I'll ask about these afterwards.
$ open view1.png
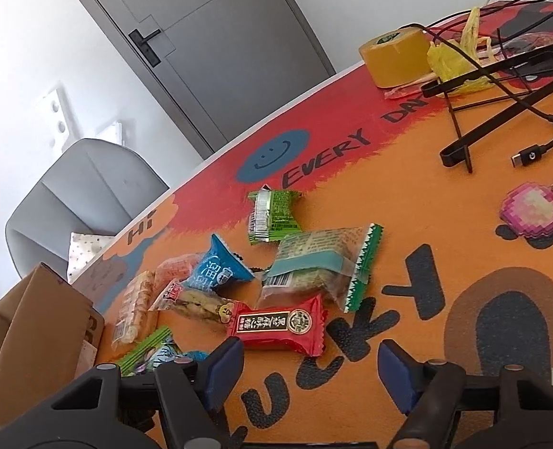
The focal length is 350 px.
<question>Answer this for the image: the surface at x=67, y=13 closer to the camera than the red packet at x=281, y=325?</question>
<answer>No</answer>
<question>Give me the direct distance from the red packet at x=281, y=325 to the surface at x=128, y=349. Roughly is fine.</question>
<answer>~15 cm</answer>
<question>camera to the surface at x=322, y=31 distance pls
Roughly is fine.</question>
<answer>~160 cm</answer>
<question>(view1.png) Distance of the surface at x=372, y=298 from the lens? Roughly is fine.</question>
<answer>~19 cm</answer>
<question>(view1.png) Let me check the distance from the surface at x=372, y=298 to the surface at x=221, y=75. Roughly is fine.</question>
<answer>~181 cm</answer>
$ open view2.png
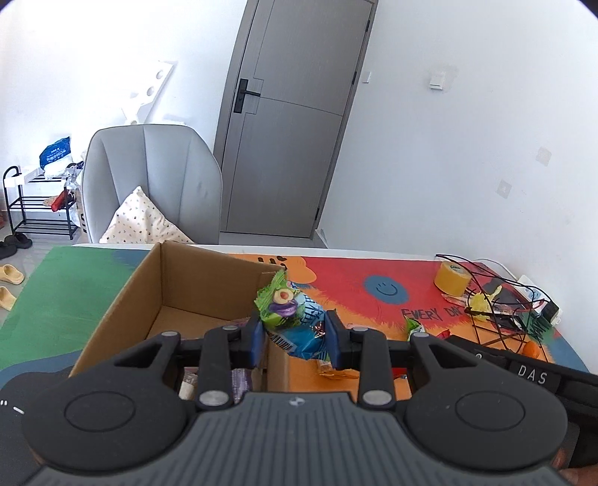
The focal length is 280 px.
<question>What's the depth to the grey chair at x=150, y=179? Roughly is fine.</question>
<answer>~78 cm</answer>
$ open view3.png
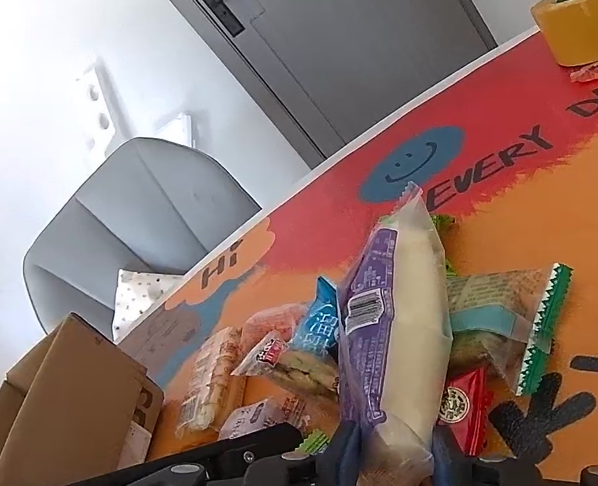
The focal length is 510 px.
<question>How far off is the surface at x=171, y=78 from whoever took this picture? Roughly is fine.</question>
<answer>~182 cm</answer>
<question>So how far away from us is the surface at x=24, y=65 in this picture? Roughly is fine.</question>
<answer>~174 cm</answer>
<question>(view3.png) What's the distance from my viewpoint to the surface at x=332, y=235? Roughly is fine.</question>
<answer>~39 cm</answer>
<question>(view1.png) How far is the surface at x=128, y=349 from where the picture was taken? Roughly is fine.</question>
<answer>~26 cm</answer>
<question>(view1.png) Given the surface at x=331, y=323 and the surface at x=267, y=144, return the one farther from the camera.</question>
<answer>The surface at x=267, y=144</answer>
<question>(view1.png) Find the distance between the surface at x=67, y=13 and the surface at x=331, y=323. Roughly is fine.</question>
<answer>~199 cm</answer>
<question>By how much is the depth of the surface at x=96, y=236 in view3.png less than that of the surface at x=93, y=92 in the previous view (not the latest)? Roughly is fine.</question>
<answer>24 cm</answer>
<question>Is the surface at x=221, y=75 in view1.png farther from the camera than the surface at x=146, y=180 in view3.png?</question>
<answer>Yes</answer>
